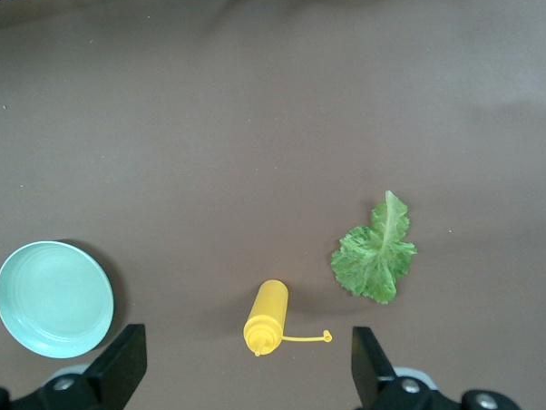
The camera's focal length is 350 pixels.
Calculate the distance from pixel (132, 211) to the mint-green plate near (53, 299).
0.207 meters.
What is the distance between the camera and the mint-green plate near (53, 299)?
0.583 meters.
How far is the green lettuce leaf near (375, 256) from where the picture was taken?
0.520 meters.
distance camera the yellow squeeze bottle near (268, 316)
0.423 meters.
How far does the camera sit from pixel (403, 366)?
0.555 meters.
How far does pixel (276, 342) lie from the point of view of this shot?
0.412 meters.
